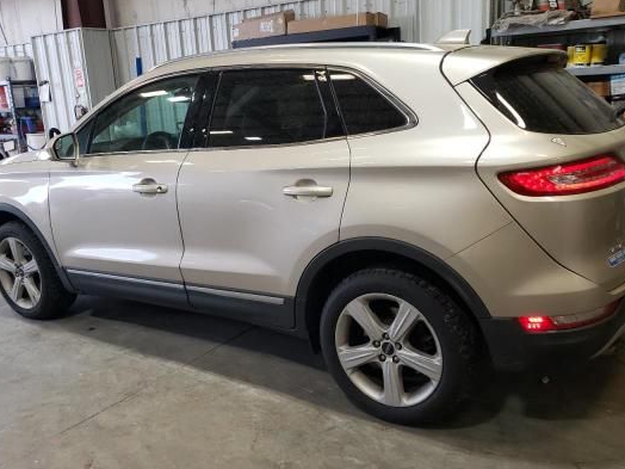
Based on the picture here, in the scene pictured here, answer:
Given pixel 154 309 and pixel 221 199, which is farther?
pixel 154 309

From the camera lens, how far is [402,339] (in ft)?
7.76

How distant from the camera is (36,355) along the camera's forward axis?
342 cm

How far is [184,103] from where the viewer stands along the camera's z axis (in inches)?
119

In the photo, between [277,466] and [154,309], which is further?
[154,309]

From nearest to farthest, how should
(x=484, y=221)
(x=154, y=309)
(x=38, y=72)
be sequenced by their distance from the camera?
(x=484, y=221)
(x=154, y=309)
(x=38, y=72)

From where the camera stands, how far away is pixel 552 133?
210 centimetres

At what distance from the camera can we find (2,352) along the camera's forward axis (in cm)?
348

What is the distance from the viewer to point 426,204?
2.17 metres

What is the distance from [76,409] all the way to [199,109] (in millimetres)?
1572

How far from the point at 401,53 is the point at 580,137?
77 cm

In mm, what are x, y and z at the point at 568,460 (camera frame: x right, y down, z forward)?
(966, 852, 2211)

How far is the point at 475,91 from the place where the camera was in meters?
2.18

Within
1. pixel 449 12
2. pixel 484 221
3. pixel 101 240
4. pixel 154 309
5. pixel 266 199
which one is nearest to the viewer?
pixel 484 221

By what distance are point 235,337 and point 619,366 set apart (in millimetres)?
2066

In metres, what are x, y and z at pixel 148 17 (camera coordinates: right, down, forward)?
(-2.50, -3.30, 8.93)

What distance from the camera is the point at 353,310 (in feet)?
8.04

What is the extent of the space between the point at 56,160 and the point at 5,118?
28.2 ft

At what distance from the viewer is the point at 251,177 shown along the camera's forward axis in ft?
8.67

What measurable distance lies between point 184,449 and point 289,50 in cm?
181

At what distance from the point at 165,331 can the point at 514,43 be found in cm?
434

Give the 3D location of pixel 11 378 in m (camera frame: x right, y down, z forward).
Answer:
(-1.62, 0.78, 3.13)
